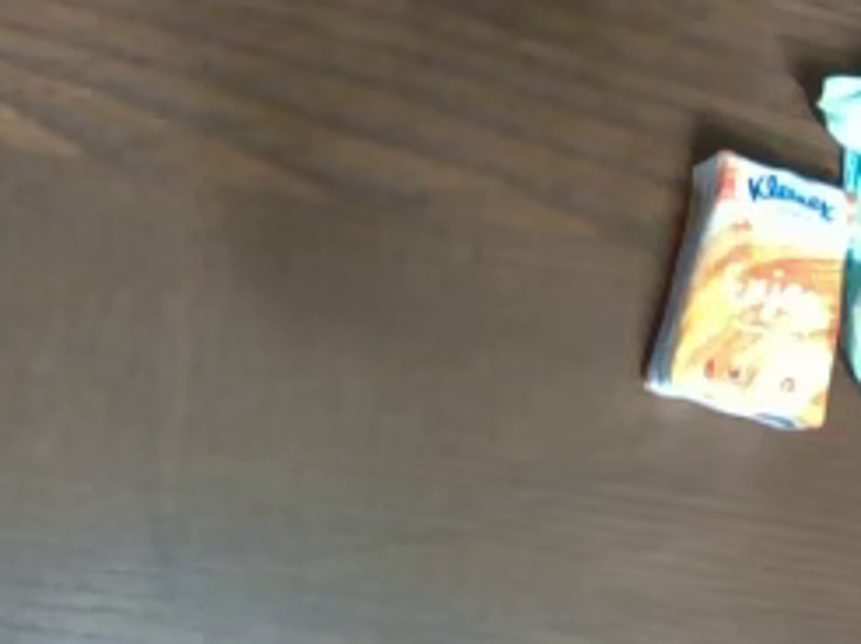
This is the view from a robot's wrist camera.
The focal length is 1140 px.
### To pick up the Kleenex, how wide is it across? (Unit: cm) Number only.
5.0

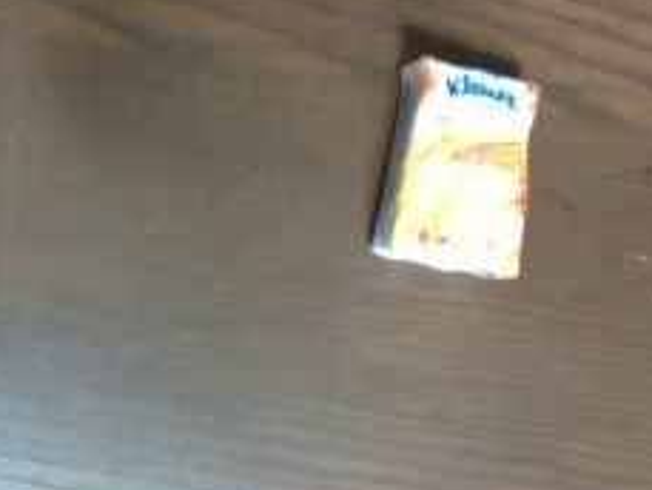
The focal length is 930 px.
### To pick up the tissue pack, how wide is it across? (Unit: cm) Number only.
5.0

